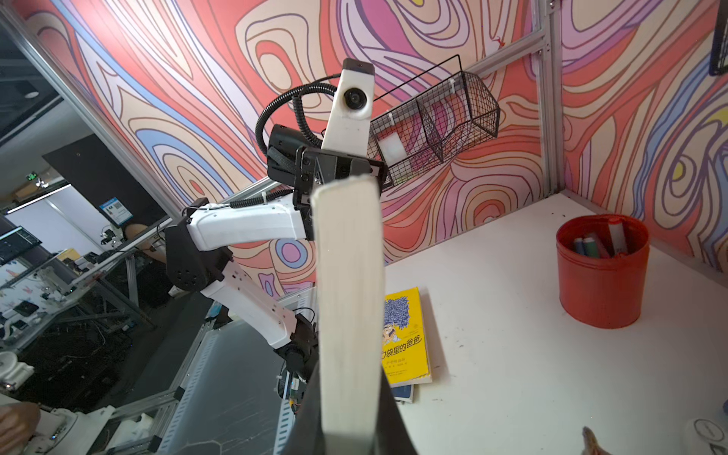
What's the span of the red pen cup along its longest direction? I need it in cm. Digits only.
18.2
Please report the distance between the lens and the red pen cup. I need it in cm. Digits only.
38.8
